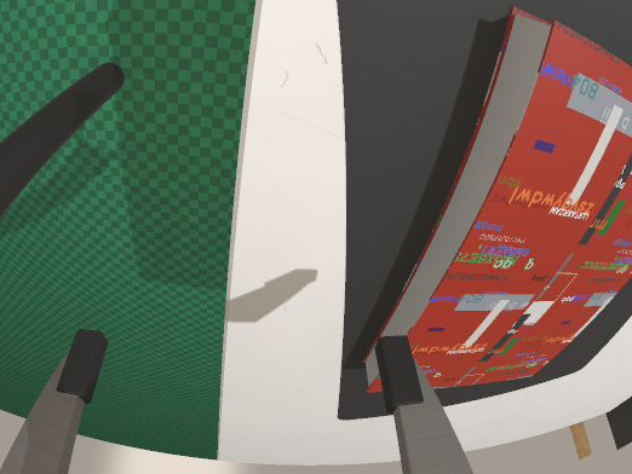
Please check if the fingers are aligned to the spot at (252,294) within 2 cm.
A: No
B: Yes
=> A: No
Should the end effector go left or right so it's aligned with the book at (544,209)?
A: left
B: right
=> B: right
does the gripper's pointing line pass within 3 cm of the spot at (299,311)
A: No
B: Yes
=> A: No
